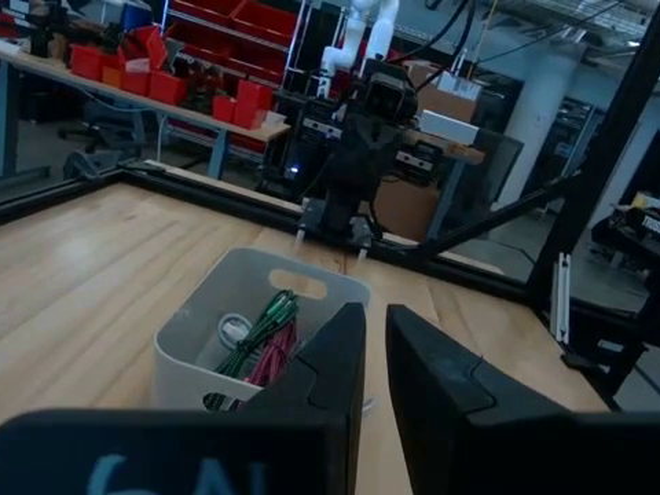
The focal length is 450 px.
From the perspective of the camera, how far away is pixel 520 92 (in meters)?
4.98

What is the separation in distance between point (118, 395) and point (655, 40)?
79.8 cm

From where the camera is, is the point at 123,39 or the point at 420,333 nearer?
the point at 420,333

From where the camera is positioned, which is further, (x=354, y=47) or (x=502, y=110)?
(x=502, y=110)

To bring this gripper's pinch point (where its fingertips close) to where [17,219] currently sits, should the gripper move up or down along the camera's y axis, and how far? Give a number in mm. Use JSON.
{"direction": "up", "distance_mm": 53}

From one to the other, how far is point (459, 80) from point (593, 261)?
12.192 feet

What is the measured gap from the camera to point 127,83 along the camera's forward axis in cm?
206.0

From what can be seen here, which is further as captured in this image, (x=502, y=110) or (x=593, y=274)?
(x=502, y=110)

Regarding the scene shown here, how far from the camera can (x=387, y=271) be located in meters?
0.72

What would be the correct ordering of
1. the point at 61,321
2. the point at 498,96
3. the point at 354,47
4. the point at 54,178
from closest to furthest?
the point at 61,321, the point at 354,47, the point at 54,178, the point at 498,96

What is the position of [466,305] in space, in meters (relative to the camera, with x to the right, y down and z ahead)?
(0.211, 0.090, 0.679)

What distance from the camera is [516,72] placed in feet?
16.19

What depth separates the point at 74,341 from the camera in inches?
14.07

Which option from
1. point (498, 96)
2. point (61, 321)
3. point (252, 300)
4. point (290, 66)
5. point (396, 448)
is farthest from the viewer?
point (498, 96)

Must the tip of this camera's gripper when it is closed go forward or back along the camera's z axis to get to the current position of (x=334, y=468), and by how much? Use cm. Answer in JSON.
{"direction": "back", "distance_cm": 6.5}

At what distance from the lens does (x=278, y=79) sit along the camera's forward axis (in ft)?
11.93

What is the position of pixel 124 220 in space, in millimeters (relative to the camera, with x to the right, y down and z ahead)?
(-276, -36, 605)

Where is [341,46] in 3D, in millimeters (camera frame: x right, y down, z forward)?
(62, -1040, 2299)

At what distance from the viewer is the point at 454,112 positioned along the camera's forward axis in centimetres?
245.1

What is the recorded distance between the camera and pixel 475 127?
220.5cm

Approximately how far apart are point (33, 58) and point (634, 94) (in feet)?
8.57

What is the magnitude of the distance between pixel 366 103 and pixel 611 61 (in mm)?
5461

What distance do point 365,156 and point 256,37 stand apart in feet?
11.70

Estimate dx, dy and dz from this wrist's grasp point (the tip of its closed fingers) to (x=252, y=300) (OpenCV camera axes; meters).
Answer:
(-0.088, 0.032, 0.326)

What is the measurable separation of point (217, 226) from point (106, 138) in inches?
121.02

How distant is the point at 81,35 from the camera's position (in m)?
2.35

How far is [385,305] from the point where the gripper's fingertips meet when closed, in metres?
0.49
